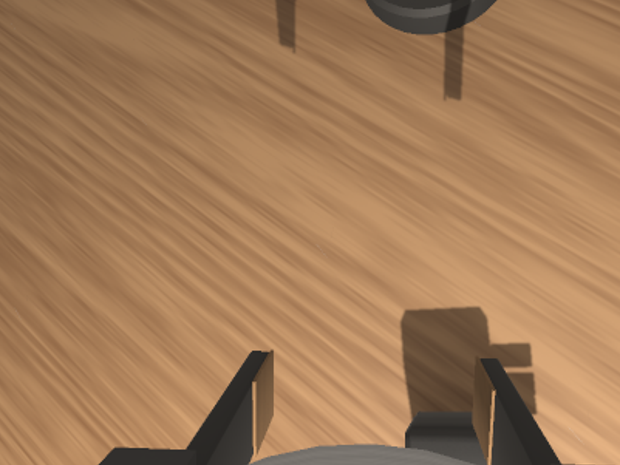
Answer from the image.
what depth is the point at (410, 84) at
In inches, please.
9.8 inches.

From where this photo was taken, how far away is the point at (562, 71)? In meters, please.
0.219 meters.

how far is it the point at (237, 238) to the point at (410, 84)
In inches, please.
5.3 inches.

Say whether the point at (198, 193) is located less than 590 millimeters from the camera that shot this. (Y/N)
Y.

